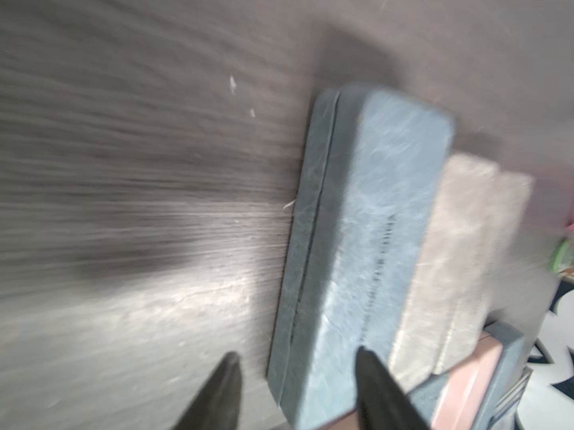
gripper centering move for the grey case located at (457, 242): 0.101 m right and 0.000 m up
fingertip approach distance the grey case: 0.079 m
